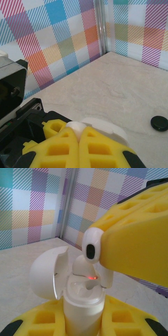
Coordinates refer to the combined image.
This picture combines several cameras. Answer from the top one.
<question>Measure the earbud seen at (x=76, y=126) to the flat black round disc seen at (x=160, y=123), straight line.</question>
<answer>15.8 inches</answer>
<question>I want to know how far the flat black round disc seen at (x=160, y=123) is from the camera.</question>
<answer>16.1 inches</answer>
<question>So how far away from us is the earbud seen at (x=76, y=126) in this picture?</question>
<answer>3.5 inches</answer>
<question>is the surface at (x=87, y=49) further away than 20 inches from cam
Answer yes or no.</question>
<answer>Yes</answer>
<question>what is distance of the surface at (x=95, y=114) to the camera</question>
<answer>19.6 inches</answer>
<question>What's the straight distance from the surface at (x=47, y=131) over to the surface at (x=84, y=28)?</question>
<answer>28.2 inches</answer>
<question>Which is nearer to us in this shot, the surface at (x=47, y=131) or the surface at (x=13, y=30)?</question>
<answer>The surface at (x=47, y=131)</answer>
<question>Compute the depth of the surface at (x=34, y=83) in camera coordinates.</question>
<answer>27.6 inches</answer>
